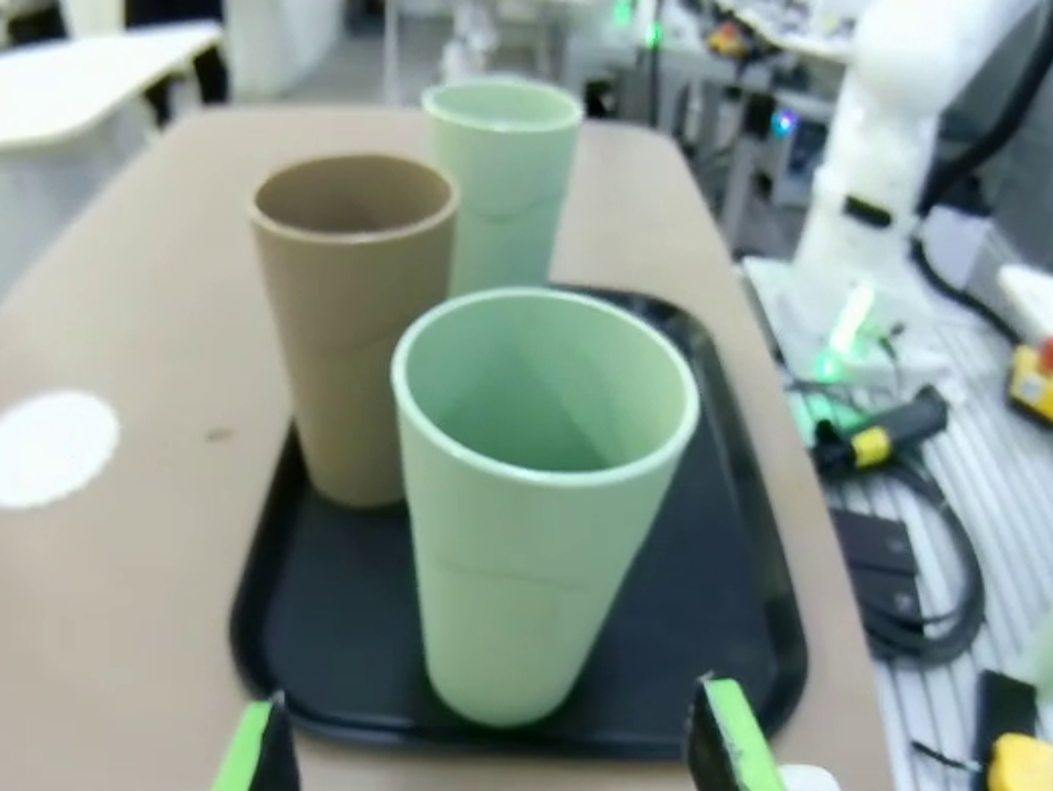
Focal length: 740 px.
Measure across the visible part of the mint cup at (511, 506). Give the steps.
Real size: about 7.6 cm
Edge pixels: (412, 519), (667, 488)
Apparent size = sqrt((667 - 412)^2 + (519 - 488)^2) = 257 px
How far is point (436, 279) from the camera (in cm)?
28.9
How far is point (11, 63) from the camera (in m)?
1.212
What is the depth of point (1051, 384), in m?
0.639
